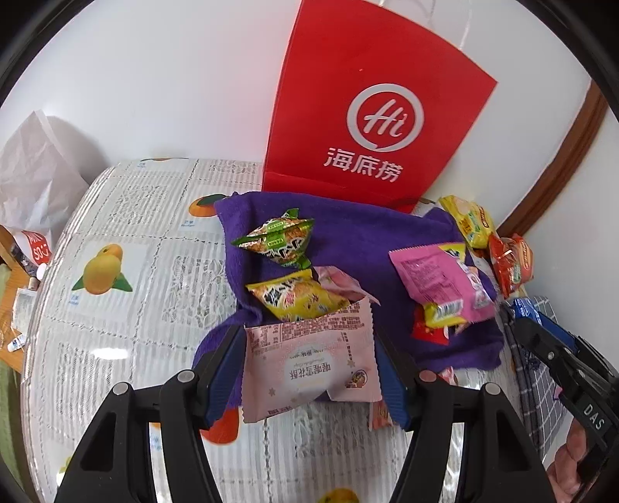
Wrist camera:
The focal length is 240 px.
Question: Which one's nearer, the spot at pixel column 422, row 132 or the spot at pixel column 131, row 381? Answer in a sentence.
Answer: Of the spot at pixel column 422, row 132 and the spot at pixel column 131, row 381, the shallower in depth is the spot at pixel column 131, row 381.

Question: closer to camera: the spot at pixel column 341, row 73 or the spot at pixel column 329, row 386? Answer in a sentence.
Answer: Between the spot at pixel column 341, row 73 and the spot at pixel column 329, row 386, the one that comes first in depth is the spot at pixel column 329, row 386.

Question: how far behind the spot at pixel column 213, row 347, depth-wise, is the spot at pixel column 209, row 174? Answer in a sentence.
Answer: Depth-wise, the spot at pixel column 209, row 174 exceeds the spot at pixel column 213, row 347 by 158 millimetres.

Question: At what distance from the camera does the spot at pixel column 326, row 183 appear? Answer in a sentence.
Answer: From the viewpoint of this photo, the spot at pixel column 326, row 183 is 278 millimetres away.

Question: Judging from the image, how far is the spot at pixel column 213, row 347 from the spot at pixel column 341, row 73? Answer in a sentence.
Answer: The straight-line distance between the spot at pixel column 213, row 347 and the spot at pixel column 341, row 73 is 253 millimetres.

